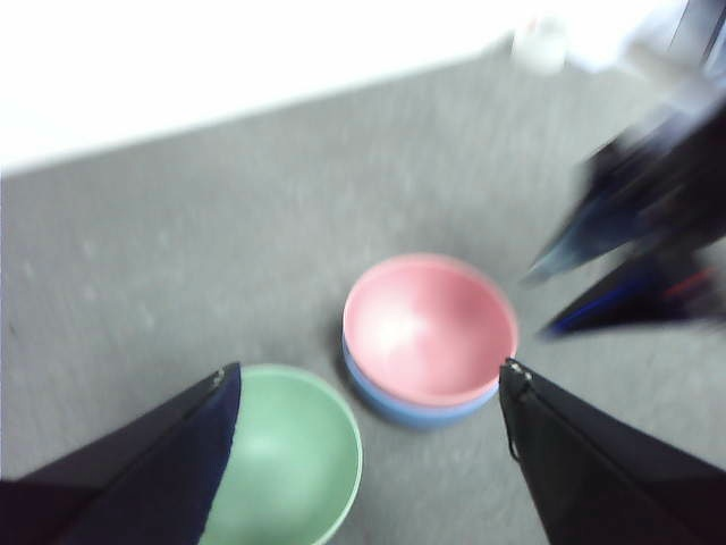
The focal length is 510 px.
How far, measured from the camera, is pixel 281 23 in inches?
30.86

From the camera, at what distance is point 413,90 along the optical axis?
932 mm

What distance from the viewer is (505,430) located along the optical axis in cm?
48.0

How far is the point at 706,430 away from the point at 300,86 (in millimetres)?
747

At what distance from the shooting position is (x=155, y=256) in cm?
60.7

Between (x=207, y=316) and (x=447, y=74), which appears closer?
(x=207, y=316)

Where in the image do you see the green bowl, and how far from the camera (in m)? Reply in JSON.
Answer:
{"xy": [284, 455], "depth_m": 0.435}

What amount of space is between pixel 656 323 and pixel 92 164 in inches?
28.25

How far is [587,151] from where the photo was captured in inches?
32.73

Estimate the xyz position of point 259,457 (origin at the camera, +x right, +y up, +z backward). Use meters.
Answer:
(-0.095, -0.155, -0.436)

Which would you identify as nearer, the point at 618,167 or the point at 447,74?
the point at 618,167

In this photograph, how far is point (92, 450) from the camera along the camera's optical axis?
3.43 inches

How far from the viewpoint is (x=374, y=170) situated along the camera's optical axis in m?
0.757

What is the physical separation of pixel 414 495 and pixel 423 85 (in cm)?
73.9

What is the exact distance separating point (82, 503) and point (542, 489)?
86 mm

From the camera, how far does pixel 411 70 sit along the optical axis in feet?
3.221

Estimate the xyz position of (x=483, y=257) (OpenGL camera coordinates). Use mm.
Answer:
(141, 20, -646)

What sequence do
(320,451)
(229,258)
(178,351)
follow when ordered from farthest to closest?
(229,258) > (178,351) > (320,451)
